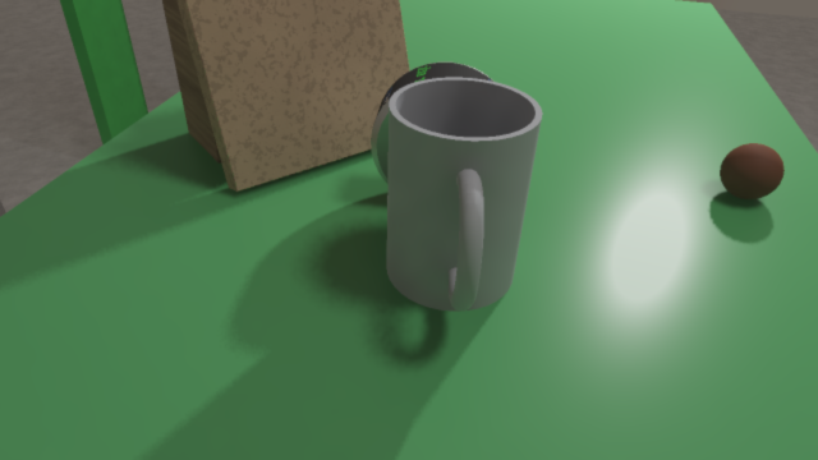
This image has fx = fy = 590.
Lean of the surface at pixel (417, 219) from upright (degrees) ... 0°
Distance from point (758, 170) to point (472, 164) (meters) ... 0.228m
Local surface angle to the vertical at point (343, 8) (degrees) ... 18°
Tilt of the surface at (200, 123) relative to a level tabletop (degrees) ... 90°
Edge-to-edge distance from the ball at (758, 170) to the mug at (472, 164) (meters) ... 0.165m
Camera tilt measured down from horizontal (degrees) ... 36°
